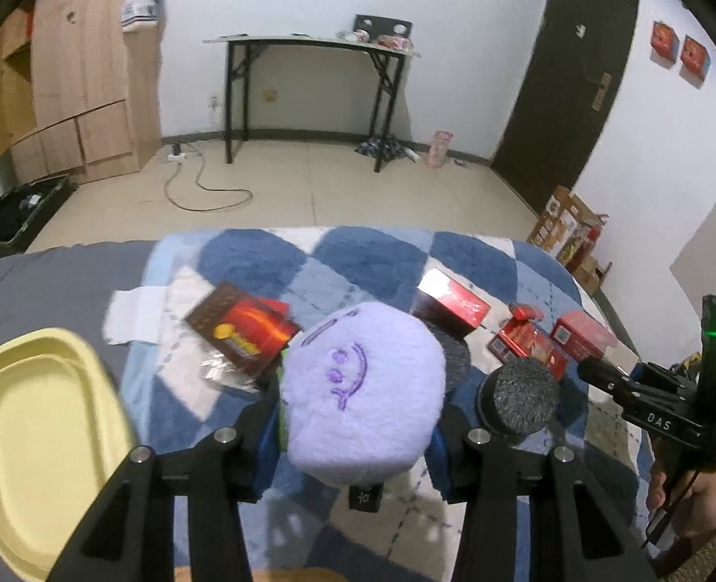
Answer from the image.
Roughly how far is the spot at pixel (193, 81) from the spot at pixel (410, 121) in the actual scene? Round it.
~54in
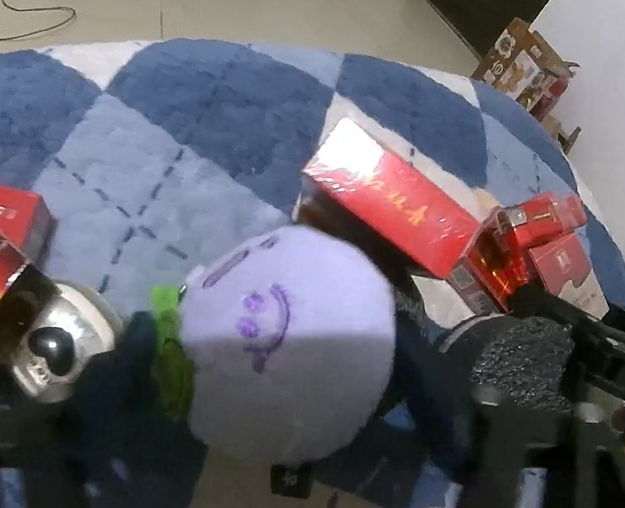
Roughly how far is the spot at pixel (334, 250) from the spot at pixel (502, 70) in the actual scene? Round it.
~48in
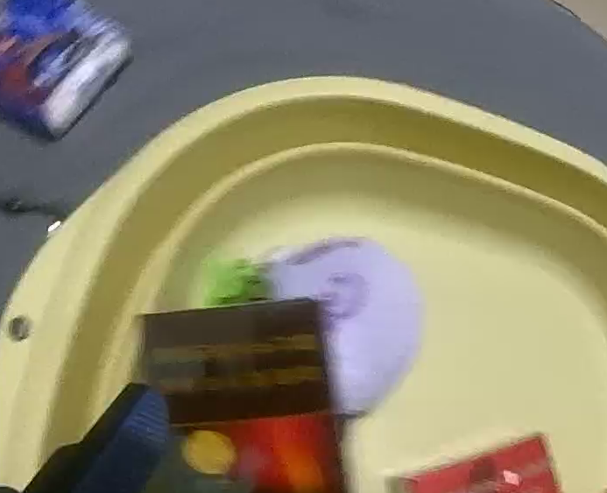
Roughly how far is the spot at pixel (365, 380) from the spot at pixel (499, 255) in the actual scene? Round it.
~3in
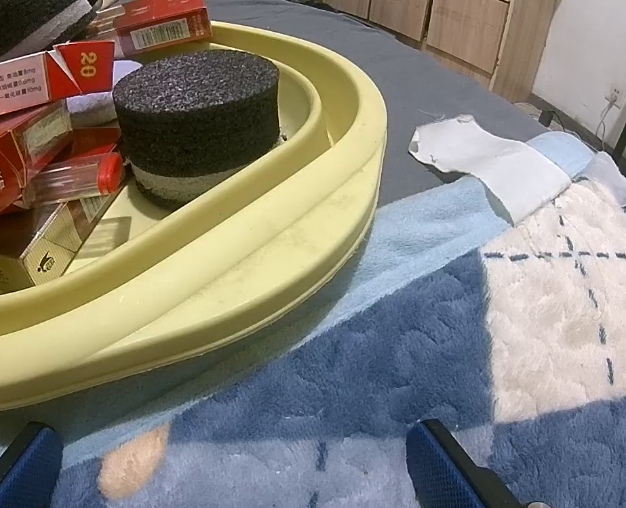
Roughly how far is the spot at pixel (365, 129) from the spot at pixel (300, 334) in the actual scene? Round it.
~3in
